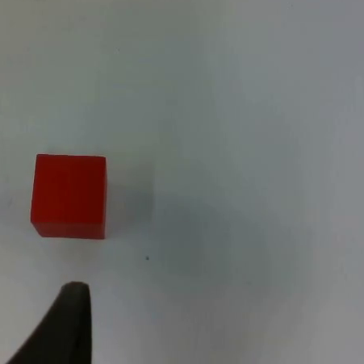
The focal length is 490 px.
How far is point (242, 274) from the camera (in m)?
0.358
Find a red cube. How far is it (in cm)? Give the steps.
Pixel: (68, 197)
Edge pixels: (32, 194), (106, 198)
Apparent size = √((106 − 32)² + (198 − 194)²) = 74 px
Physical size ≈ 4.9 cm
Depth = focal length × physical size ÷ apparent size = 490 × 4.9 ÷ 74 = 32.4 cm
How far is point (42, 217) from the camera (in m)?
0.320
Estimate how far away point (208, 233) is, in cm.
36.8
